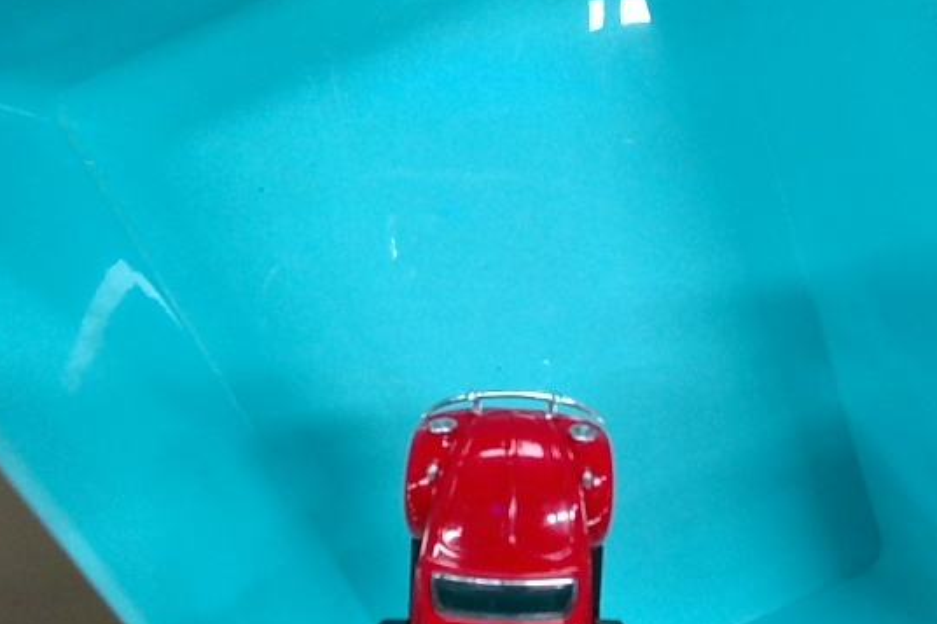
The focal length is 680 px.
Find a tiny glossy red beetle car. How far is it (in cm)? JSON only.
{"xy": [511, 471], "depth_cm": 13.7}
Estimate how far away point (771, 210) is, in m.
0.259
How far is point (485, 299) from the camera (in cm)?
25.4
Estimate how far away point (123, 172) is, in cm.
22.3
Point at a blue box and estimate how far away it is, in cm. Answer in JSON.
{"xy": [289, 219], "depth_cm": 23.5}
